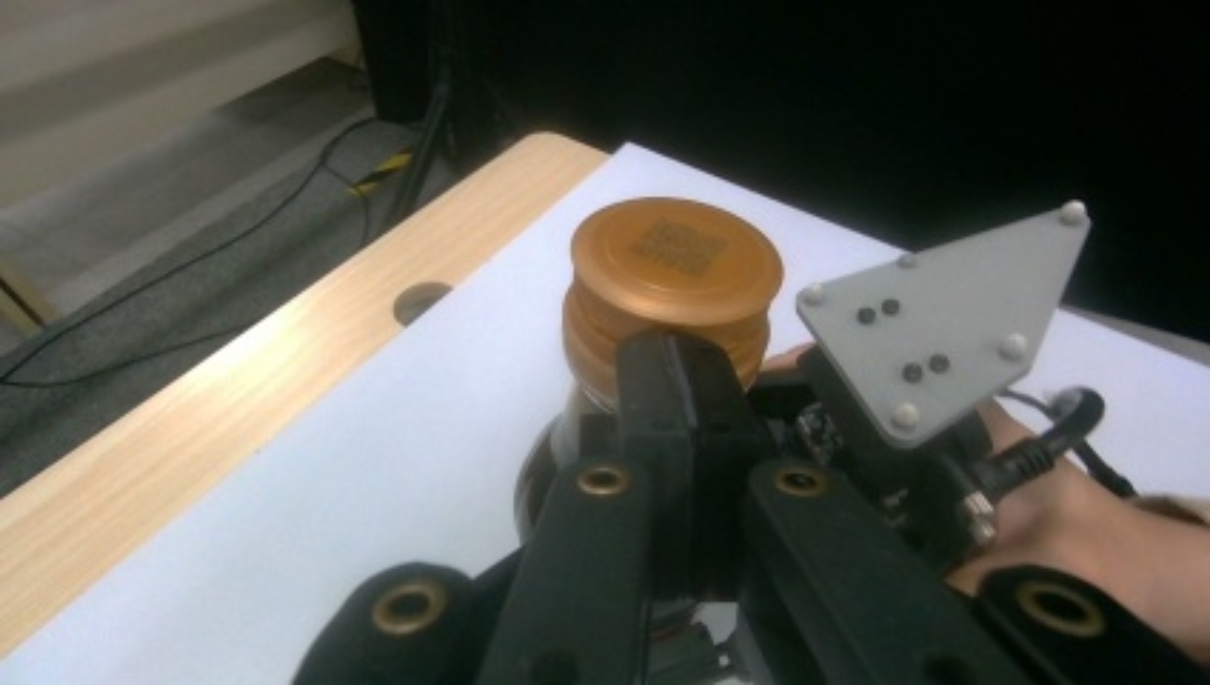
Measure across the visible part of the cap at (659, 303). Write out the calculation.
True span: about 3.9 cm
Edges: (563, 303), (769, 303)
Apparent span = 769 - 563 = 206 px
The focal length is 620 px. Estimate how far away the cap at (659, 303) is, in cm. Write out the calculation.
Depth = focal length * true span / apparent span = 620 * 3.9 / 206 = 11.7 cm
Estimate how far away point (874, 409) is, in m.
0.149
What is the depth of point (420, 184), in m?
1.450
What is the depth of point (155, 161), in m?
1.609
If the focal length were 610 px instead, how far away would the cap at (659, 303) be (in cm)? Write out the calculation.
Depth = focal length * true span / apparent span = 610 * 3.9 / 206 = 11.5 cm
